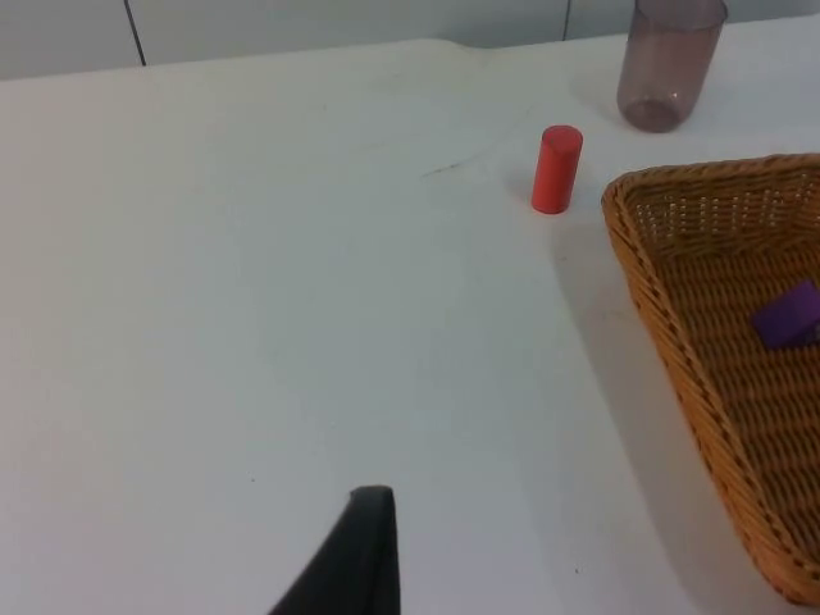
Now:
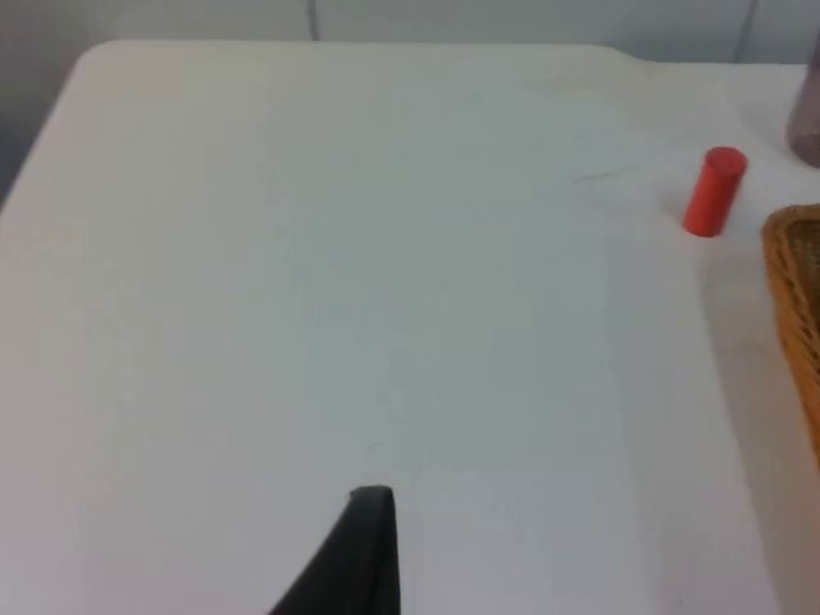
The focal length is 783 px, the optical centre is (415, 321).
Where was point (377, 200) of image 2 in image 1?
[228, 221]
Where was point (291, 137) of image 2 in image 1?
[128, 167]
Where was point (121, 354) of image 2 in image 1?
out of view
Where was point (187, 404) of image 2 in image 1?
[50, 466]
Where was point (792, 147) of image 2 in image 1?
[624, 115]
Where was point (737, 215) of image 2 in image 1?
[580, 189]
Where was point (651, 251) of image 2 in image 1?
[505, 235]
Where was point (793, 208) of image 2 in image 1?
[630, 175]
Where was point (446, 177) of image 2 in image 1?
[296, 188]
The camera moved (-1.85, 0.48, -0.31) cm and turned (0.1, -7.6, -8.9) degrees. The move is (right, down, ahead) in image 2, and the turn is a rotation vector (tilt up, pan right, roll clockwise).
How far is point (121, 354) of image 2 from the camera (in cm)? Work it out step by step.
Same point in image 1: out of view, so can't triangulate
Depth ≈ 51.1 cm
